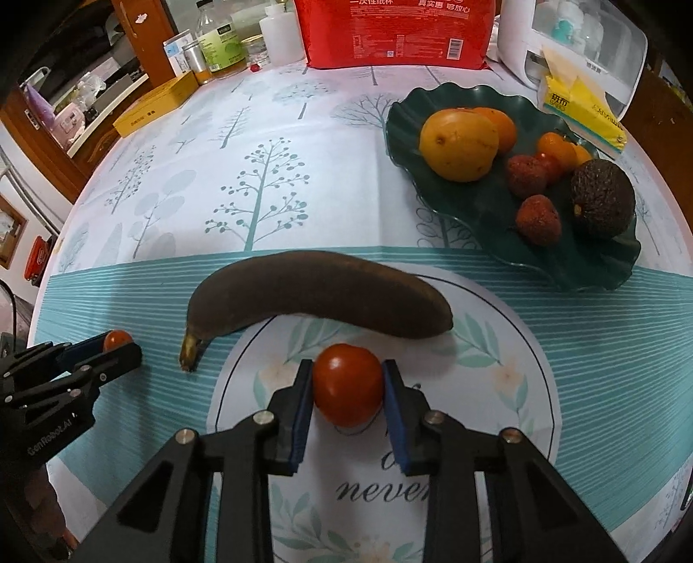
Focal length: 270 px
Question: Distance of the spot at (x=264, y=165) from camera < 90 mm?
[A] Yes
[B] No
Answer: [B] No

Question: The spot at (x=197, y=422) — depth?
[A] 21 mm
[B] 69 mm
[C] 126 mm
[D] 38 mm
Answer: [C] 126 mm

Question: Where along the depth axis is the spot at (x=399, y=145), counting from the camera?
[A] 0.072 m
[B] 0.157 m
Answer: [B] 0.157 m

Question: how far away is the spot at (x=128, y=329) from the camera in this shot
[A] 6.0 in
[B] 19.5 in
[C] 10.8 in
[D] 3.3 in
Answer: [A] 6.0 in

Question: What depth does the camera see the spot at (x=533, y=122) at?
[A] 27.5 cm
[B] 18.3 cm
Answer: [B] 18.3 cm

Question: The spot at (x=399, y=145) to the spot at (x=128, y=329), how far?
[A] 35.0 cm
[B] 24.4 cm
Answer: [B] 24.4 cm

